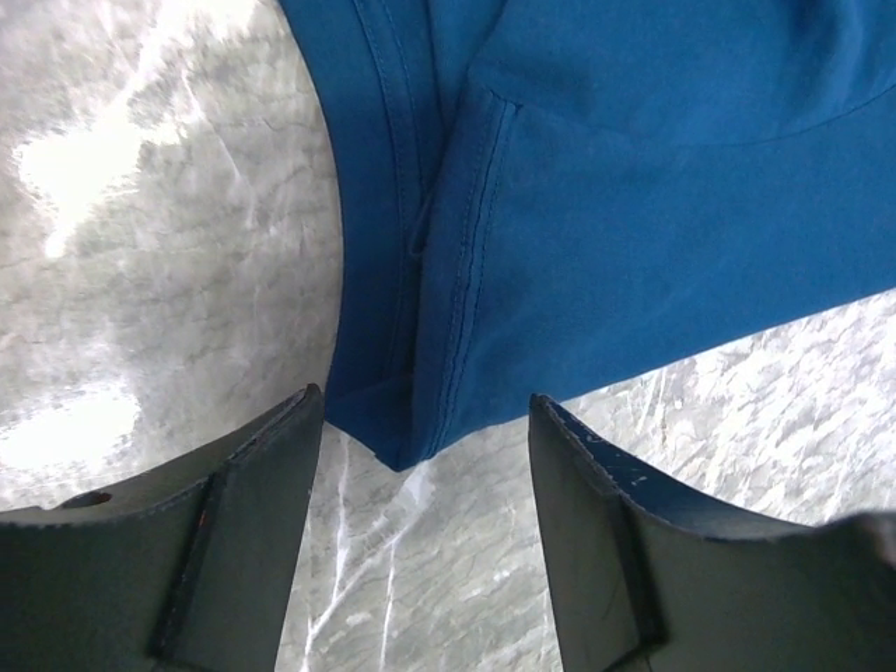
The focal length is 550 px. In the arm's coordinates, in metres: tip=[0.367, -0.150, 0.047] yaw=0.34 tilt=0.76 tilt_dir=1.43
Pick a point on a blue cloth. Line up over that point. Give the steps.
Blue cloth: pixel (595, 189)
Going straight down, the gripper lands at: (413, 395)
Gap right in the picture ≈ 0.066 m
Gap up in the picture ≈ 0.060 m
Picture right, in the arm's axes = (cos(yaw), sin(yaw)) = (cos(0.34), sin(0.34)) = (0.943, 0.333)
Picture up, in the arm's axes = (-sin(yaw), cos(yaw)) = (-0.333, 0.943)
Move = gap right × picture right + gap up × picture up = 0.066 × (0.943, 0.333) + 0.060 × (-0.333, 0.943) = (0.042, 0.079) m
Goal = tip + move = (0.367, -0.150) + (0.042, 0.079) = (0.409, -0.071) m
Distance to move = √(0.042² + 0.079²) = 0.089 m
Lined up before moving (within 0.02 m)? 0.089 ≥ 0.02, so no
